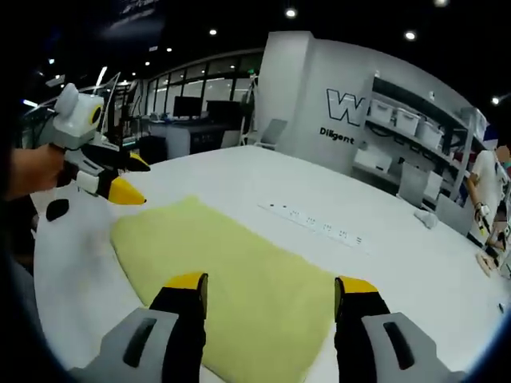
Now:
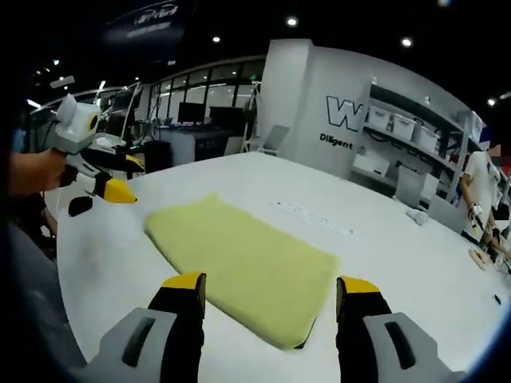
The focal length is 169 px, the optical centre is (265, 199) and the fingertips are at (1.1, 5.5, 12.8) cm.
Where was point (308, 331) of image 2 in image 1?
out of view
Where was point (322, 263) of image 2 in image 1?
[323, 287]
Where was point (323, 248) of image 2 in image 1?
[323, 265]
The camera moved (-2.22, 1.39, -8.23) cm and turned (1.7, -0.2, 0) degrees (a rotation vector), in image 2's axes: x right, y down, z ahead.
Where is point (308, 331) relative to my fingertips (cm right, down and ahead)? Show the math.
In image 1: out of view, so can't triangulate
Depth ≈ 15.5 cm
Right of the camera ≈ 5.3 cm
Down from the camera ≈ 16.1 cm
From the fingertips = (right, down, depth) − fingertips = (5.3, 16.1, 15.5) − (1.1, 5.5, 12.8) = (4.2, 10.6, 2.7) cm
Would the fingertips close on that exact spot? no
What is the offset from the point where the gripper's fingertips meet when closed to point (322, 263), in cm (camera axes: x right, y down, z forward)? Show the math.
In image 1: (323, 287)
Lens distortion: too large to triangulate
Depth ≈ 29.5 cm
Right of the camera ≈ 11.1 cm
Down from the camera ≈ 12.3 cm
From the fingertips = (right, down, depth) − fingertips = (11.1, 12.3, 29.5) − (1.1, 5.5, 12.8) = (10.0, 6.8, 16.7) cm
Would the fingertips close on that exact spot? no
